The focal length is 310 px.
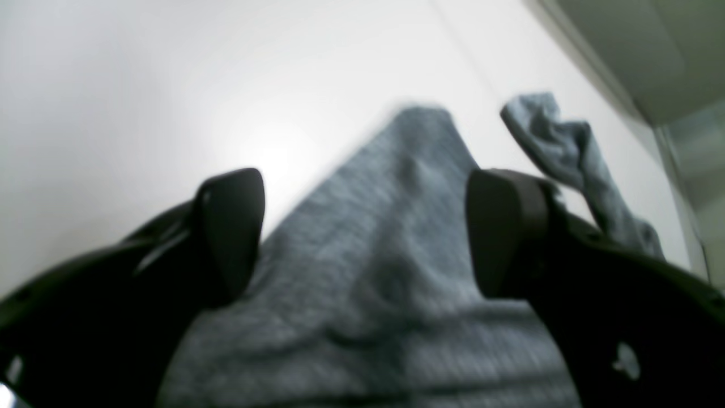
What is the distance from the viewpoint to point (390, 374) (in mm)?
124

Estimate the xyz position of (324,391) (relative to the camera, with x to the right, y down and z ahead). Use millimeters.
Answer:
(-15, 65, 108)

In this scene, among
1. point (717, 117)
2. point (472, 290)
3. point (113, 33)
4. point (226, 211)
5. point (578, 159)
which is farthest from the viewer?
point (717, 117)

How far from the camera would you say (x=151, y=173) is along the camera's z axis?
0.350 ft

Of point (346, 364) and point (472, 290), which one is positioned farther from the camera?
point (472, 290)

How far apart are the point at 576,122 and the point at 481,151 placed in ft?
0.534

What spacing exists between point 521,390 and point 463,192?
11.1cm

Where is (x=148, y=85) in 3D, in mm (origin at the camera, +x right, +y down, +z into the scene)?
(-83, -46, 115)

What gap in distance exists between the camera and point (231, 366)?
0.095 meters

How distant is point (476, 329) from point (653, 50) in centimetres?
61.8

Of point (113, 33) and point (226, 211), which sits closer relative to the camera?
point (226, 211)

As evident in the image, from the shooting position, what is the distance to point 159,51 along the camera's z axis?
0.121 m

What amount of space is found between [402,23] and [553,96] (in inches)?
8.16

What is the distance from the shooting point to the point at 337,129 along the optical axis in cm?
15.9

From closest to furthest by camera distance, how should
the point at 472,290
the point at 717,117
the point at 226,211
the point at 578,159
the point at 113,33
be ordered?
the point at 226,211 → the point at 113,33 → the point at 472,290 → the point at 578,159 → the point at 717,117

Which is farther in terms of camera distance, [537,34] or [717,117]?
[717,117]

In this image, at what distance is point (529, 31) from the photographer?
1.195 ft

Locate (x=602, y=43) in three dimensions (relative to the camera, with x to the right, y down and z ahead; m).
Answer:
(0.392, -0.274, 0.508)

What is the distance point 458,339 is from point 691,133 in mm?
842

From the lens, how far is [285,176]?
0.442ft

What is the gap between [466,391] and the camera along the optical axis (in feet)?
0.453

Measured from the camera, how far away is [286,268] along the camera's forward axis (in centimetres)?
12.1

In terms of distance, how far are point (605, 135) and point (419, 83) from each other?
13.17 inches
